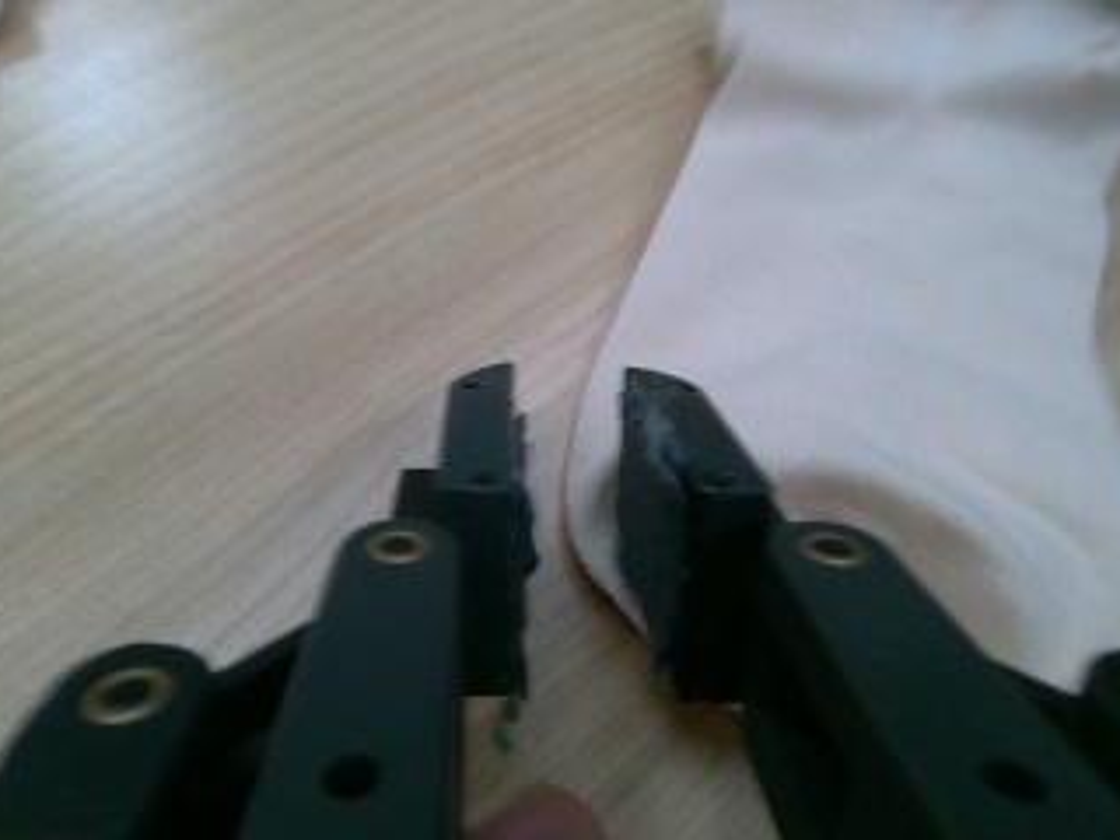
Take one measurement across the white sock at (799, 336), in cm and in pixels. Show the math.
Real span ≈ 8.8 cm
Edges: (610, 332), (1093, 343)
Span in pixels = √((1093 - 610)² + (343 - 332)²) = 483 px
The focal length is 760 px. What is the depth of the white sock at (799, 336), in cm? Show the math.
Depth = focal length · real span / span in pixels = 760 · 8.8 / 483 = 13.8 cm
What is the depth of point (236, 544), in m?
0.106
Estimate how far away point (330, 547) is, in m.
0.107
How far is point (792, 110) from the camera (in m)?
0.156
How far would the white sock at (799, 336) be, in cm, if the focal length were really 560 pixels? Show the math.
Depth = focal length · real span / span in pixels = 560 · 8.8 / 483 = 10.2 cm
